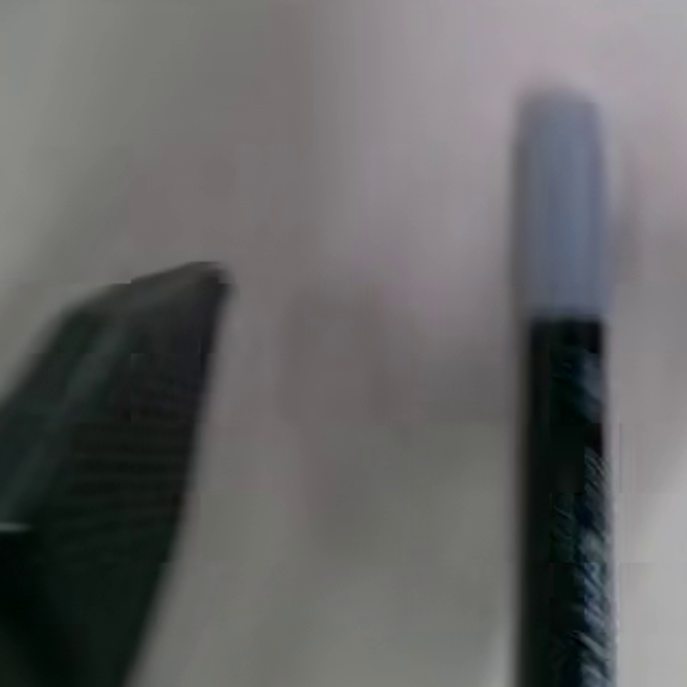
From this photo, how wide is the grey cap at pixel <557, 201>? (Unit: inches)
0.5 inches.
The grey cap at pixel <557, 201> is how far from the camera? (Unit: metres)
0.120 metres.
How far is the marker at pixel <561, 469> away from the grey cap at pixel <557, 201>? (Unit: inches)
1.5 inches.
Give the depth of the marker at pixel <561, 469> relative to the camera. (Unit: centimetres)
10.1 centimetres.
